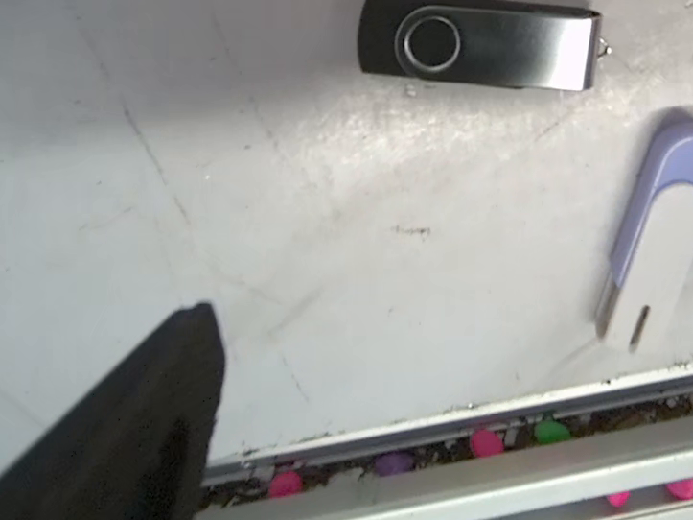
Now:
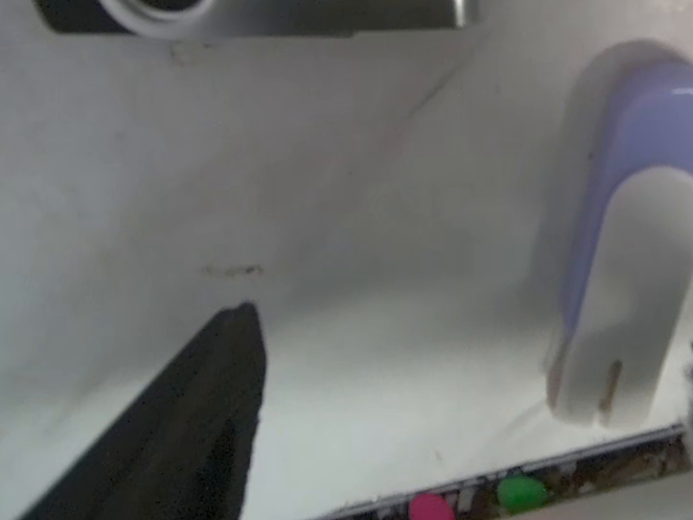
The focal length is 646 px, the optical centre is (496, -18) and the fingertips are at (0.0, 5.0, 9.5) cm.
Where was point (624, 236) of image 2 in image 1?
[657, 228]
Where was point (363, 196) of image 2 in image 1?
[500, 188]
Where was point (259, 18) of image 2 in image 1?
[474, 74]
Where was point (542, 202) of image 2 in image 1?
[606, 202]
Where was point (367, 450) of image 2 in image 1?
[472, 367]
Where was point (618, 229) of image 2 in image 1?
[655, 223]
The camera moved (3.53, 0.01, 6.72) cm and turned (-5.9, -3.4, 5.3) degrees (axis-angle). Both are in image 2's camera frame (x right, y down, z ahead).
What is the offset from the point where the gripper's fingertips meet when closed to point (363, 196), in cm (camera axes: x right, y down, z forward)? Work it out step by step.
Match in image 1: (500, 188)
Lens distortion: small
Corrected for the turn = (500, 188) rotated by (5.9, 3.4, -5.3) degrees = (553, 114)
Parallax in x = 553 - 363 = 190 px
Pixels from centre = 553 - 496 = 57 px
Depth = (focal length * move right - pixels from centre * move ahead) / parallax = (646 * 3.53 - 57 * 6.72) / 190 = (2280.38 - 383.04) / 190 = 1897.34 / 190 = 10.0 cm
Right of the camera: about -2.0 cm
Down from the camera: about 3.1 cm
Offset = (right, down, depth) - fingertips = (-2.0, 3.1, 10.0) - (0.0, 5.0, 9.5) = (-2.0, -1.9, 0.5) cm
Between the fingers? maybe
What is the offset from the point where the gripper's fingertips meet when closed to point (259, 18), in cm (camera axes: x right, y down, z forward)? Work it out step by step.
Match in image 1: (474, 74)
Lens distortion: small
Corrected for the turn = (474, 74) rotated by (5.9, 3.4, -5.3) degrees = (518, 7)
Parallax in x = 518 - 259 = 259 px
Pixels from centre = 518 - 496 = 22 px
Depth = (focal length * move right - pixels from centre * move ahead) / parallax = (646 * 3.53 - 22 * 6.72) / 259 = (2280.38 - 147.84) / 259 = 2132.54 / 259 = 8.2 cm
Right of the camera = (x - centre x) * depth / focal length = (259 - 496) * 8.2 / 646 = -3.0 cm
Down from the camera = (y - centre y) * depth / focal length = (18 - (-18)) * 8.2 / 646 = 0.5 cm
Offset = (right, down, depth) - fingertips = (-3.0, 0.5, 8.2) - (0.0, 5.0, 9.5) = (-3.0, -4.5, -1.3) cm
Between the fingers? no
